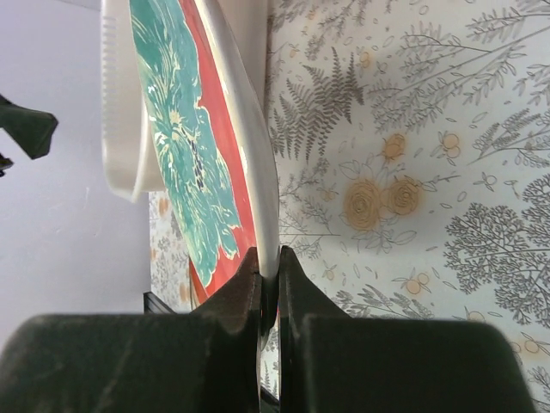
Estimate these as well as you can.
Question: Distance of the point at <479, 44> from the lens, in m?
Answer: 0.206 m

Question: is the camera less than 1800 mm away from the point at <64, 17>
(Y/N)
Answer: Y

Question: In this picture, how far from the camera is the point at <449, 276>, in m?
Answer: 0.226 m

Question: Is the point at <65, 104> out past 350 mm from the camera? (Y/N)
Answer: Y

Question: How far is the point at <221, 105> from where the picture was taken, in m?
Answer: 0.159 m

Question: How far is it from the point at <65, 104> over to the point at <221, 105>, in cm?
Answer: 83.8 cm

